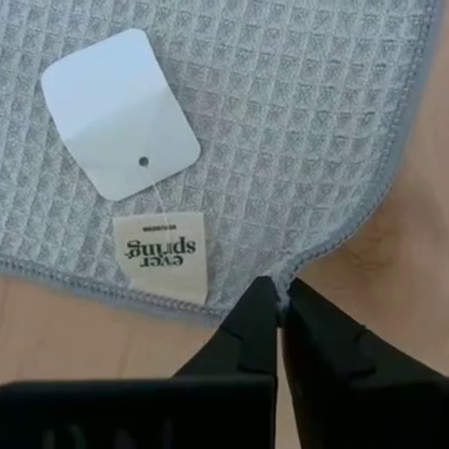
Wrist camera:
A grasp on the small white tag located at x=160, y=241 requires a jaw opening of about 2.7 cm.
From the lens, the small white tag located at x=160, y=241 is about 12.5 cm away.
